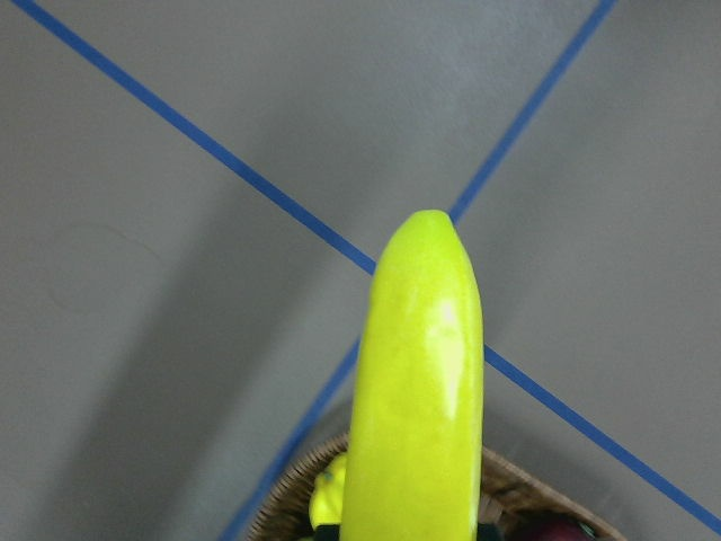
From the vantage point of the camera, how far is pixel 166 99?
40.1 centimetres

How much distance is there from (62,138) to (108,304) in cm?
13.3

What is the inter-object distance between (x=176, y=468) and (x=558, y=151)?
0.388 meters

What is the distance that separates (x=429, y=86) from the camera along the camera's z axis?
0.407m

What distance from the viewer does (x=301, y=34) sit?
0.404m

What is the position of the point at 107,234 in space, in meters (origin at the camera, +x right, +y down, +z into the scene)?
(-0.195, -0.026, 0.399)

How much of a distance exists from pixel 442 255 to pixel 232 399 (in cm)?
30.4

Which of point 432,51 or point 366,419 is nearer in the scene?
point 366,419

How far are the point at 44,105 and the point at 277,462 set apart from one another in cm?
32.9

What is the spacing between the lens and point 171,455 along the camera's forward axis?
40.2cm

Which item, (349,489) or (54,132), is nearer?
(349,489)

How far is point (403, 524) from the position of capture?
0.125 metres

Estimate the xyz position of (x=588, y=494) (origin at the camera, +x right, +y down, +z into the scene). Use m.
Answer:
(0.181, 0.179, 0.411)

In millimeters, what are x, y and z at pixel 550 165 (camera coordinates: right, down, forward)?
(150, -82, 410)

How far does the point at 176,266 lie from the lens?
1.316ft

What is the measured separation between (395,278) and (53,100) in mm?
377

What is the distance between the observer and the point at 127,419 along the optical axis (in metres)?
0.401

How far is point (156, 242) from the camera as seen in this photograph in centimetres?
40.1

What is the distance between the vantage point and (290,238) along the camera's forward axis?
15.90 inches

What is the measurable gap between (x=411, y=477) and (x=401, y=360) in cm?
2.8

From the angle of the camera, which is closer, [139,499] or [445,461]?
[445,461]
